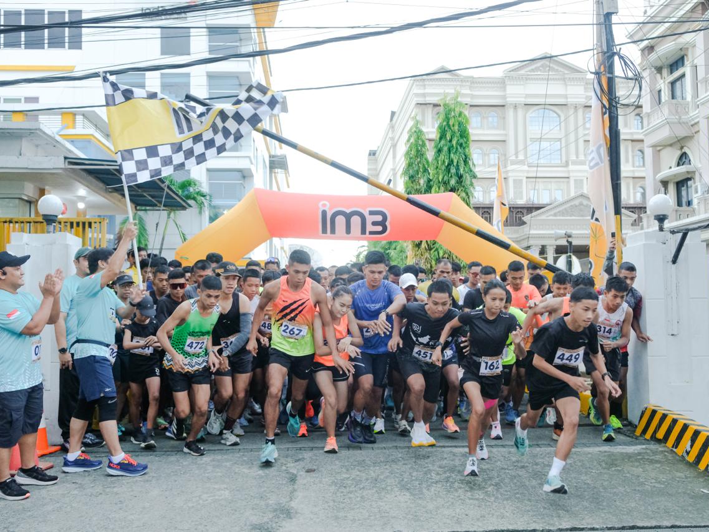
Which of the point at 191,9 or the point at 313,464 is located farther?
the point at 191,9

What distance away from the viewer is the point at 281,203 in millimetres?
11764

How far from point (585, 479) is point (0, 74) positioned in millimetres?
37074

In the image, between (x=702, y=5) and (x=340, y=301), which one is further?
(x=702, y=5)

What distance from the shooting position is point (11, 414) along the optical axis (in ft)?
16.0

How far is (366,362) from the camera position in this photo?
709 cm

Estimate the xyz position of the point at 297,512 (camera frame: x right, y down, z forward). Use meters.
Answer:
(-0.46, 1.98, 4.64)

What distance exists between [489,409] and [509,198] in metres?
49.0

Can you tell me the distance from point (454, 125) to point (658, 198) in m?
18.9

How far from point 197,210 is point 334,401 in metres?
19.9

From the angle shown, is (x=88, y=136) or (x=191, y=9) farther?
(x=88, y=136)

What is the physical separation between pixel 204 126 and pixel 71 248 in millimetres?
2210

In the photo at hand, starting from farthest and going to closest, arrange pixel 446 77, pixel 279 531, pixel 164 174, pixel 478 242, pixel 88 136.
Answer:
pixel 446 77 → pixel 88 136 → pixel 478 242 → pixel 164 174 → pixel 279 531

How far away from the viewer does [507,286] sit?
8.68m

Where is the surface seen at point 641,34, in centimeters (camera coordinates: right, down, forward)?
(1318, -1061, 2683)

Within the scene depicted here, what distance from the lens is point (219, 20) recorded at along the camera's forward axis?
3726 centimetres

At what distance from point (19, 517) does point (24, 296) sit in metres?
1.83

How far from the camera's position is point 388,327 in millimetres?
6723

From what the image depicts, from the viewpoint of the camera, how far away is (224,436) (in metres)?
6.85

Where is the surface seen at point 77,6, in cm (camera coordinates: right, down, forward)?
(-1582, -1482, 3285)

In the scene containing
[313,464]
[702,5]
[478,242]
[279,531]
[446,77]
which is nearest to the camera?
[279,531]

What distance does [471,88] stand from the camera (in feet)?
176

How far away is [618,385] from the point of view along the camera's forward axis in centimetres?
769
